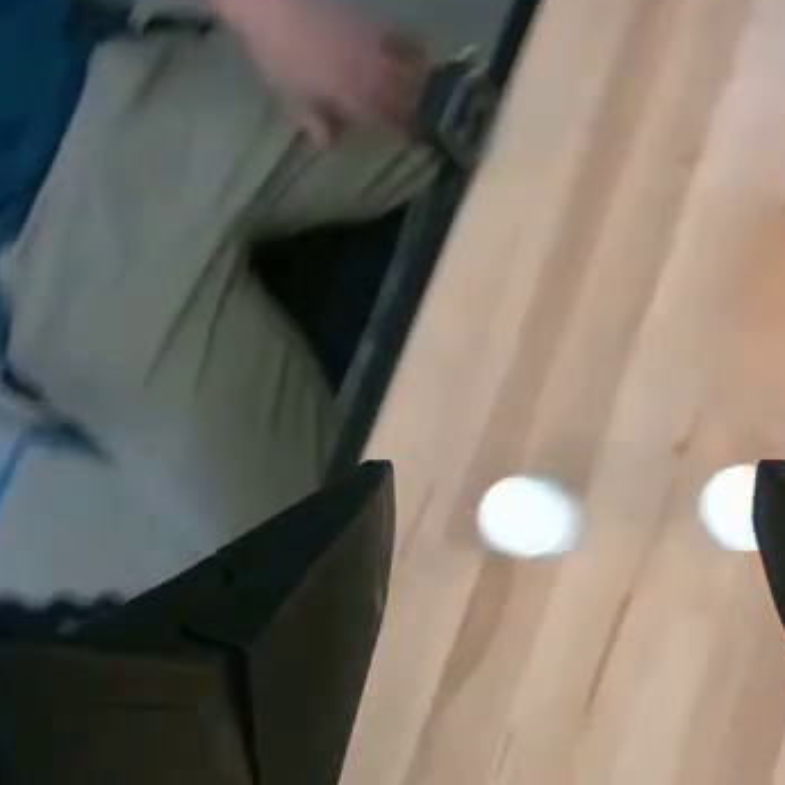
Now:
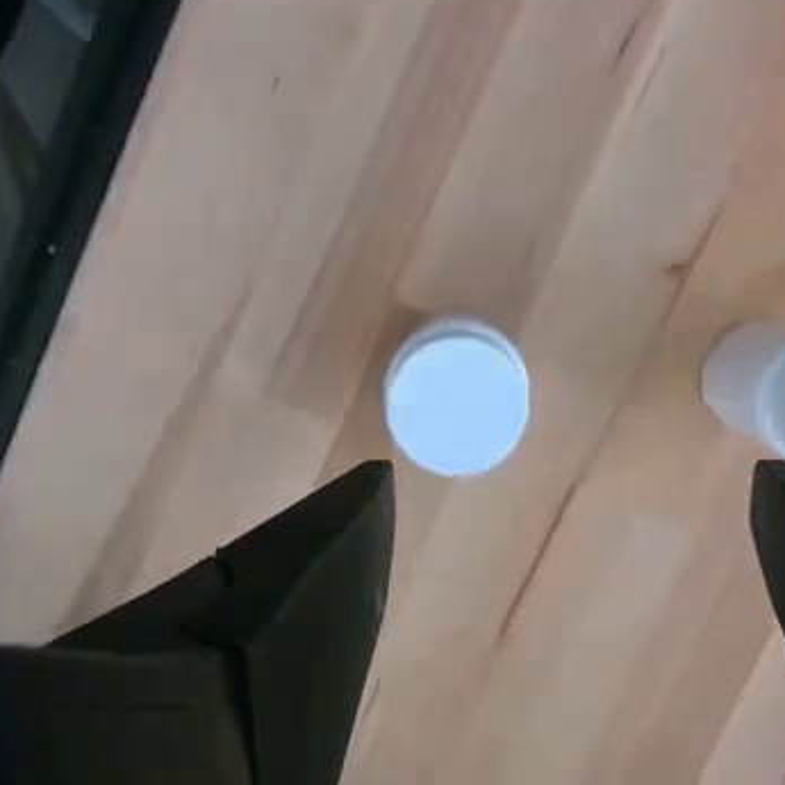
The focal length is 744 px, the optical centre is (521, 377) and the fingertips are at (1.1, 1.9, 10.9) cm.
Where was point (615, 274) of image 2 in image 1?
[641, 456]
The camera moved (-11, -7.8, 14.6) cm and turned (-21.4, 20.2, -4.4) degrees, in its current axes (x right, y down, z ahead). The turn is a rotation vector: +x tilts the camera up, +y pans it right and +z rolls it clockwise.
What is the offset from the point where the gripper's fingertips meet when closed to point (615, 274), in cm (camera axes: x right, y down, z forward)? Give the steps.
Same point in image 1: (641, 456)
Lens distortion: small
Without the rotation = (641, 456) rotated by (21.4, -20.2, 4.4) degrees = (377, 169)
Parallax in x = 377 - 615 = -238 px
Pixels from centre = 377 - 521 = -144 px
Depth = (focal length * move right - pixels from centre * move ahead) / parallax = (744 * (-11) - (-144) * 14.6) / (-238) = (-8184 - (-2102.4)) / (-238) = -6081.6 / (-238) = 25.6 cm
Right of the camera = (x - centre x) * depth / focal length = (615 - 521) * 25.6 / 744 = 3.2 cm
Down from the camera = (y - centre y) * depth / focal length = (274 - 377) * 25.6 / 744 = -3.5 cm
From the fingertips = (right, down, depth) - fingertips = (3.2, -3.5, 25.6) - (1.1, 1.9, 10.9) = (2.1, -5.4, 14.7) cm
Between the fingers? no
